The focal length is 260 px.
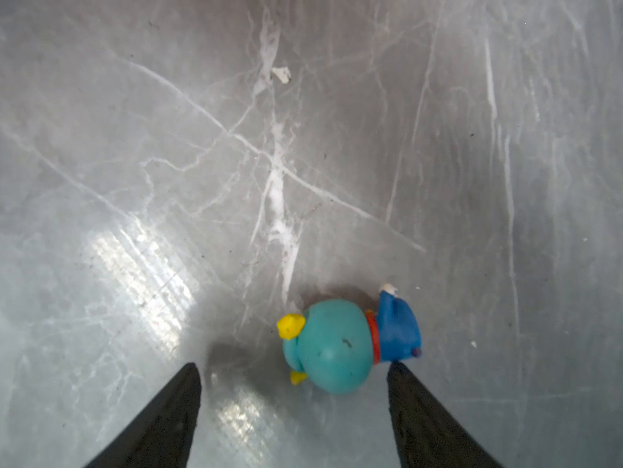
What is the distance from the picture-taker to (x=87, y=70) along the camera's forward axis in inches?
3.59

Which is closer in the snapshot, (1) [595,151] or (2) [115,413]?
(2) [115,413]

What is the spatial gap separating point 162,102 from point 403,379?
0.414 ft

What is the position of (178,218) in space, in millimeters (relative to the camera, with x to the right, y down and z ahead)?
(-52, -6, 99)

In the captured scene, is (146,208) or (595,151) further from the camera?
(595,151)

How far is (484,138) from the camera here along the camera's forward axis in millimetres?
121

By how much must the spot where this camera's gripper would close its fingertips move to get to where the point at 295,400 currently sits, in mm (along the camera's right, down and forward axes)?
(-1, 16, 14)

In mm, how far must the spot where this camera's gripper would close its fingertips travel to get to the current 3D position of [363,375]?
24

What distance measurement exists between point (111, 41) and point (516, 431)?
0.231m

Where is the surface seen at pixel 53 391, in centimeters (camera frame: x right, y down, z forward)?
(-9.8, 5.6, 9.3)

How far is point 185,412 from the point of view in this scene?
8.3 cm

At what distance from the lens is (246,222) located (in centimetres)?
10.4

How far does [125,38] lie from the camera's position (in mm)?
93

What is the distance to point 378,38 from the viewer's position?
11.0 cm

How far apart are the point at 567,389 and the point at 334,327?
0.413 ft

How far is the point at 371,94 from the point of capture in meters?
0.111

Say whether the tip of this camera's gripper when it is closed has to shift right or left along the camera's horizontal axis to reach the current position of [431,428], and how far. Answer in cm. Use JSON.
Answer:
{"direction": "right", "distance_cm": 3.7}

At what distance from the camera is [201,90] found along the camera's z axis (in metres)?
0.099

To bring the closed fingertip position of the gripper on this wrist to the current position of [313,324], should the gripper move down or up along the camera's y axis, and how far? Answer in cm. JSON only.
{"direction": "up", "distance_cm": 1.9}

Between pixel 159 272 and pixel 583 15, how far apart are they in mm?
215

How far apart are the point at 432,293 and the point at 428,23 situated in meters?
0.108

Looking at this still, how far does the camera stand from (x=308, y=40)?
0.346 ft

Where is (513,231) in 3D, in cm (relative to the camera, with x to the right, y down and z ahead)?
(9.0, -0.1, 12.5)

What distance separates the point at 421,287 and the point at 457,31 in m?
0.104
